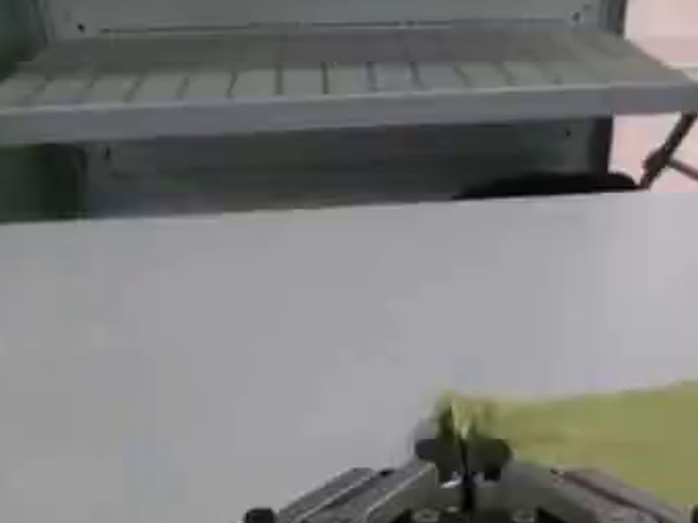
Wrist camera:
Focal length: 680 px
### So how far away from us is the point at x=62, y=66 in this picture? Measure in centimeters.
95.0 centimeters

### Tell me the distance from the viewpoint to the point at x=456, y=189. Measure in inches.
47.0 inches

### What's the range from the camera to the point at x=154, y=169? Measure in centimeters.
115.7 centimeters

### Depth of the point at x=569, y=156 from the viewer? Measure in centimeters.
119.3 centimeters

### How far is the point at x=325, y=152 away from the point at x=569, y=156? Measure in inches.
17.2 inches

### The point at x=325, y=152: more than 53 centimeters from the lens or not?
Yes

